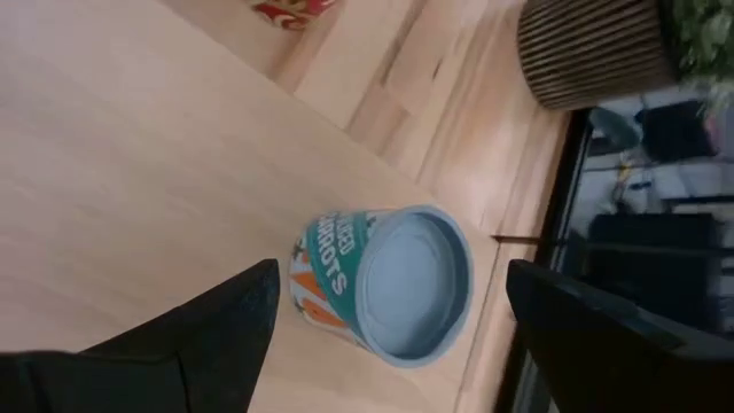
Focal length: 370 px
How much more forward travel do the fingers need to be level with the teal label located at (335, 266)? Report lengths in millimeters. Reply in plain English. The along-axis distance from the fingertips to the teal label located at (335, 266) works out to 33 mm.
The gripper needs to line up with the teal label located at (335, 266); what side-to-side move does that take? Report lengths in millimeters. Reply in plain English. In the left-right direction, the teal label located at (335, 266) is displaced from the claw by 22 mm left.
